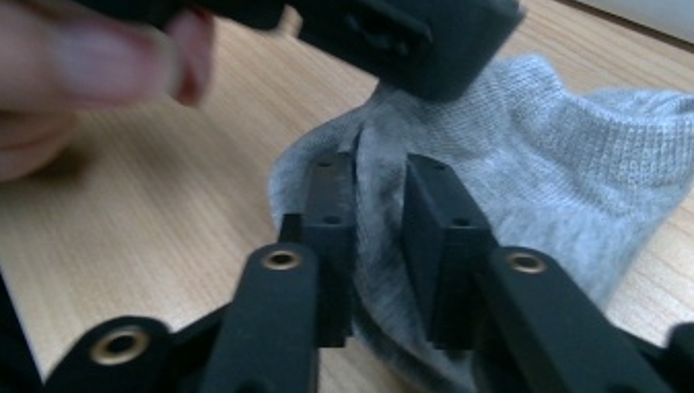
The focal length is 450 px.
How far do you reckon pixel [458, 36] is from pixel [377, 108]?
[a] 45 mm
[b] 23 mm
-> b
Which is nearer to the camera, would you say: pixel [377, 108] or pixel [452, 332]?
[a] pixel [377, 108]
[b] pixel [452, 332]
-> b
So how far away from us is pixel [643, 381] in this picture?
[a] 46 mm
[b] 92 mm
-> a
